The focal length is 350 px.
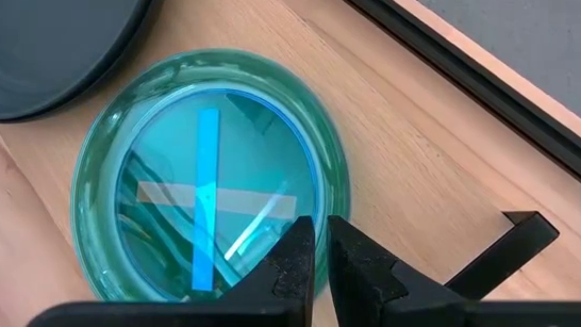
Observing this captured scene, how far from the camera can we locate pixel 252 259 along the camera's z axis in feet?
0.601

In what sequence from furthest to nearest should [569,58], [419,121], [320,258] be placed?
[569,58] → [419,121] → [320,258]

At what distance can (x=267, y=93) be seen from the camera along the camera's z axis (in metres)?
0.186

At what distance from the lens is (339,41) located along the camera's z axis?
1.135 feet

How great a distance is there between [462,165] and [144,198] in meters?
0.260

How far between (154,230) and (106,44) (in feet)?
0.346

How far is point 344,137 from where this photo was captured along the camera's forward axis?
0.183m

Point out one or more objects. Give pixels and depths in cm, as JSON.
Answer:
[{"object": "translucent blue plate", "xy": [208, 206], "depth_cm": 19.2}]

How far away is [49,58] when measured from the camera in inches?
8.71

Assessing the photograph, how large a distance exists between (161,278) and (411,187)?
14.5 centimetres

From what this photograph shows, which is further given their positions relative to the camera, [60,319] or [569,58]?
[569,58]

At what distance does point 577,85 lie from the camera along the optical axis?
40.91 inches

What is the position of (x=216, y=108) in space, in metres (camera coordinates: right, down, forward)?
(-0.042, -0.031, 0.197)

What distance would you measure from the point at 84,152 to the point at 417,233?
0.617ft

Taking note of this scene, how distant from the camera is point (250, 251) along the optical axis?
0.184 m

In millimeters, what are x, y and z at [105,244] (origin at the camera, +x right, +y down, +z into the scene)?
(-105, 46, 195)

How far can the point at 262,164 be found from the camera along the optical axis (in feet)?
0.619

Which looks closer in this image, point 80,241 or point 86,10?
point 80,241
